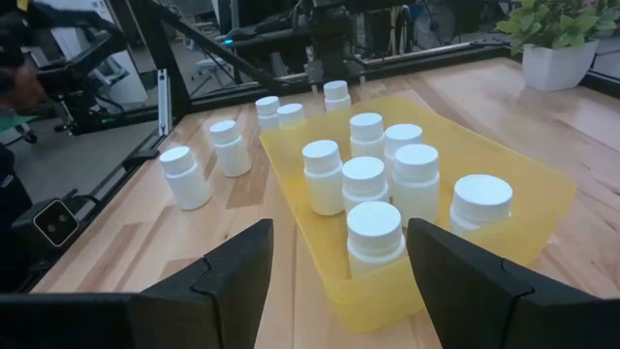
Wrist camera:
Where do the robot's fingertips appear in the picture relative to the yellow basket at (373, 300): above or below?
In the picture, the robot's fingertips are above the yellow basket at (373, 300).

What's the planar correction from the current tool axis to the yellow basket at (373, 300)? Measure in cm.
Move the gripper 2.8cm to the right and 8.6cm down.

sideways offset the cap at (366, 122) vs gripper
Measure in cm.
4.7cm to the right, more or less.

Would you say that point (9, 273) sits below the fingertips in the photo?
Yes.

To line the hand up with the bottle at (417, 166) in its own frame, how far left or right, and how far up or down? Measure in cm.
To line the gripper up with the bottle at (417, 166) in its own frame, it should move 7.5cm to the right and 2.6cm down.

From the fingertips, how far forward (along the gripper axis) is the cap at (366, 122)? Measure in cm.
It's 23.8cm.

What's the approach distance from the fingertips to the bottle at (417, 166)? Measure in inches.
5.8in.

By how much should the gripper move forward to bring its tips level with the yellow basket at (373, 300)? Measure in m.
0.061m ahead.

